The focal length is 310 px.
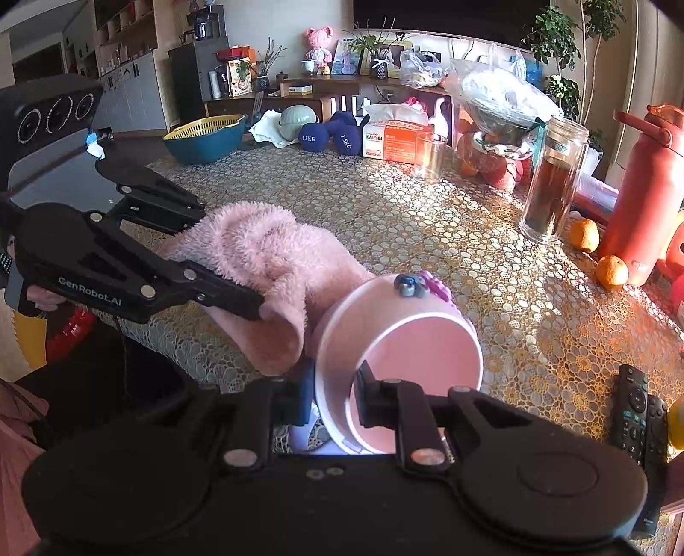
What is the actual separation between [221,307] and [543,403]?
0.264m

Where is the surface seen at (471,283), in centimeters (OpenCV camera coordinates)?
(15.1, -0.8, 33.0)

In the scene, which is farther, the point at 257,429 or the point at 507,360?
the point at 507,360

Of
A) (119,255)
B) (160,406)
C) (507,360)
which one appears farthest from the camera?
(507,360)

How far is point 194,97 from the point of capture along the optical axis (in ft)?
7.337

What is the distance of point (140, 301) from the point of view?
0.120 m

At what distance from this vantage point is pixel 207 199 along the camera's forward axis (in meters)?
0.495

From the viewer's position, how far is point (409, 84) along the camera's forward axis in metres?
1.447

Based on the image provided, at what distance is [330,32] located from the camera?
1670 millimetres

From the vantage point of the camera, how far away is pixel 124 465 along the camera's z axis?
0.147 ft

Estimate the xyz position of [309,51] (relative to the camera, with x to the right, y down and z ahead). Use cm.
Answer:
(-18.3, -170.8, 179.3)

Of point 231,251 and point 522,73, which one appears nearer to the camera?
point 231,251

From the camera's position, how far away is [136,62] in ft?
7.308

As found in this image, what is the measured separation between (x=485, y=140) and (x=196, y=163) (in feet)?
1.957

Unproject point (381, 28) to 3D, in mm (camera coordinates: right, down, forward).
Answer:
(289, -1662, 1487)

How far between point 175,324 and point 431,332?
259mm

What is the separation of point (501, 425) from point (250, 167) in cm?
62.2

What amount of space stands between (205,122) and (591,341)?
87.7 centimetres

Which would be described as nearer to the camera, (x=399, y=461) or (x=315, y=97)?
(x=399, y=461)

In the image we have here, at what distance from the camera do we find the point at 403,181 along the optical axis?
1.687 ft

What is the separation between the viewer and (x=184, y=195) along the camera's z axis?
0.193 meters

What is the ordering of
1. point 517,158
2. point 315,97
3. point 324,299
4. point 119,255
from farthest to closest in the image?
point 315,97 > point 517,158 > point 324,299 > point 119,255

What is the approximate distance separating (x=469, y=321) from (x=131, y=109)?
4.115 metres
